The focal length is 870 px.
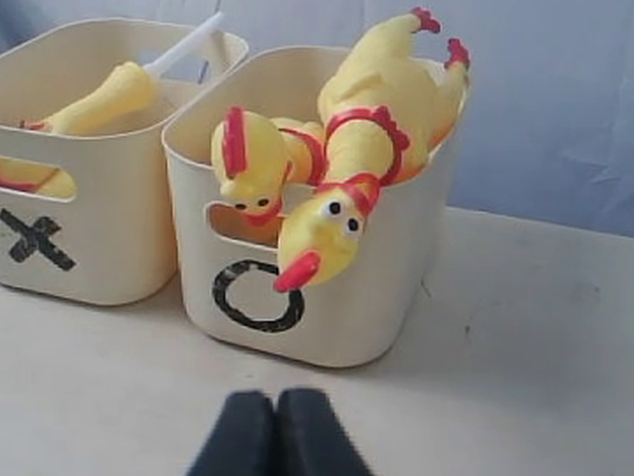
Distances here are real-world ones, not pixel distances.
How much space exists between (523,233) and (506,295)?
100 millimetres

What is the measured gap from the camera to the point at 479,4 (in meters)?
0.828

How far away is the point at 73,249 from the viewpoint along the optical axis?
1.993 feet

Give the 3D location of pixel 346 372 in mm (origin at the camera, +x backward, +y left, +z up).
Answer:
(-586, -19, -90)

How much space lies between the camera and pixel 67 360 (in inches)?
23.16

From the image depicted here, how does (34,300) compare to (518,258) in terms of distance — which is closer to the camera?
(34,300)

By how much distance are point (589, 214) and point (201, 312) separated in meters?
0.460

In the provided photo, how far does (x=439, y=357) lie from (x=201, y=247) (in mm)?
181

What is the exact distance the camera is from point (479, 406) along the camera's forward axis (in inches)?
22.18

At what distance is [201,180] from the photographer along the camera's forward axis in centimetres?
53.0

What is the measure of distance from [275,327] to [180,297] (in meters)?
0.110

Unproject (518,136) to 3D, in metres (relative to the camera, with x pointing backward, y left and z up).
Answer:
(-0.879, -0.201, 0.102)

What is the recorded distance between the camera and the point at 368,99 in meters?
0.510

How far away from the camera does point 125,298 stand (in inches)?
25.12

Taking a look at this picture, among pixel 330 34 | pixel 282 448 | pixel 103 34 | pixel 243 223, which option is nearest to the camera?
pixel 282 448

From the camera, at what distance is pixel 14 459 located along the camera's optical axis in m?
0.510

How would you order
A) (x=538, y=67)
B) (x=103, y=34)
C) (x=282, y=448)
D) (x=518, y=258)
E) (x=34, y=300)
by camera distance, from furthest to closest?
(x=538, y=67) > (x=103, y=34) > (x=518, y=258) > (x=34, y=300) > (x=282, y=448)

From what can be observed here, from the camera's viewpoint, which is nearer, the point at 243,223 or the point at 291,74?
the point at 243,223

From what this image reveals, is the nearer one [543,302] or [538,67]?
[543,302]

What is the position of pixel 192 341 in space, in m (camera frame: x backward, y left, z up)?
(-0.610, 0.088, -0.073)

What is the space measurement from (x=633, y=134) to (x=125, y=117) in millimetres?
471

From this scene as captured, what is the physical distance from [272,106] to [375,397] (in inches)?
10.66

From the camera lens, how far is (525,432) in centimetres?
54.5
